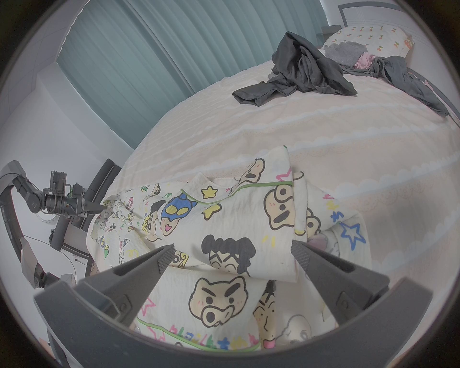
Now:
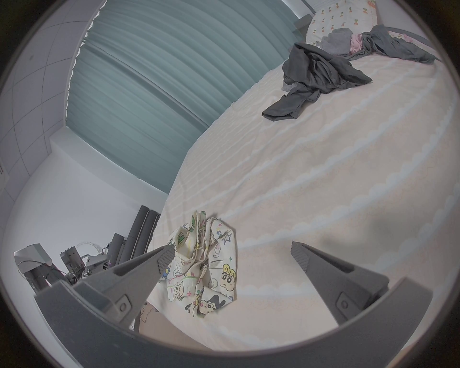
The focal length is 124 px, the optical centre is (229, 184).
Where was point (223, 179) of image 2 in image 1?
[174, 147]
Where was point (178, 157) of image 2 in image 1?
[156, 117]
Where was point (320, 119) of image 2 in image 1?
[278, 112]
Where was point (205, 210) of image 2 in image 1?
[149, 173]
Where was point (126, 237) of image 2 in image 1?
[86, 189]
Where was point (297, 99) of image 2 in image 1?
[268, 88]
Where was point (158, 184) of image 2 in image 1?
[130, 140]
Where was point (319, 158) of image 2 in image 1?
[251, 148]
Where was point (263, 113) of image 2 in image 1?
[233, 93]
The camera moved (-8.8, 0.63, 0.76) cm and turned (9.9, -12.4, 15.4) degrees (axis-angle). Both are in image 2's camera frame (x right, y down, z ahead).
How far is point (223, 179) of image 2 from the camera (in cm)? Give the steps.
Same point in image 1: (174, 147)
Lens distortion: too large to triangulate
Depth by eye ≈ 39.3 cm
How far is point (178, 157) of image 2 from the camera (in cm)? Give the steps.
Same point in image 1: (156, 117)
Lens distortion: too large to triangulate
Depth by eye ≈ 184.9 cm
